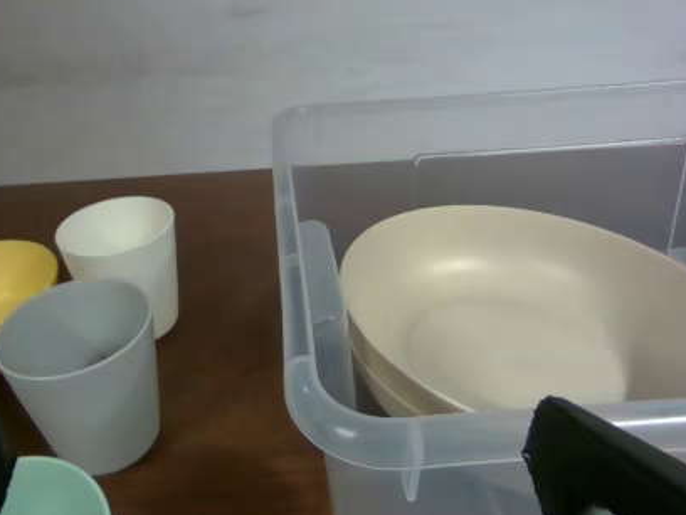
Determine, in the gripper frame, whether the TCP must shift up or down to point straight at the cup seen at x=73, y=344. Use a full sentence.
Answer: To aim directly at the cup seen at x=73, y=344, the end effector must shift, in its own frame, down.
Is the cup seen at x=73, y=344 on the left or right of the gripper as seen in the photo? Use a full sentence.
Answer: To grasp the cup seen at x=73, y=344, the jaws have to slide left.
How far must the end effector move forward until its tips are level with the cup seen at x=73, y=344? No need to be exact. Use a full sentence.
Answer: The gripper's remaining advance to be level with the cup seen at x=73, y=344 is 17 centimetres.
